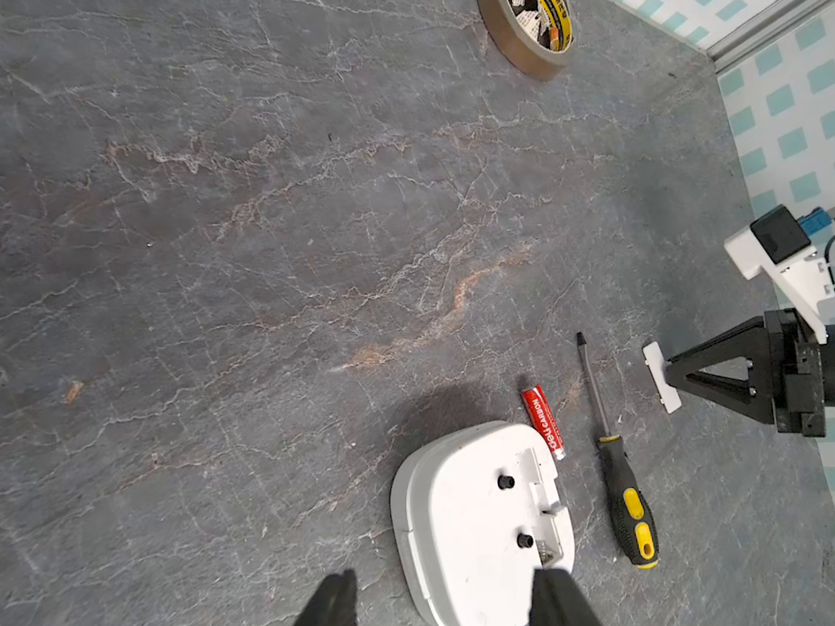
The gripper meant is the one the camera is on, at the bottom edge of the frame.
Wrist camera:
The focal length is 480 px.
* **sideways move to the red battery:** right by 6 centimeters
* **TCP approach offset of the black-and-yellow screwdriver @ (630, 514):** 18 centimeters
* **forward distance from the fingertips along the approach axis to the red battery:** 20 centimeters
* **hand lateral shift for the black-and-yellow screwdriver:** right by 13 centimeters
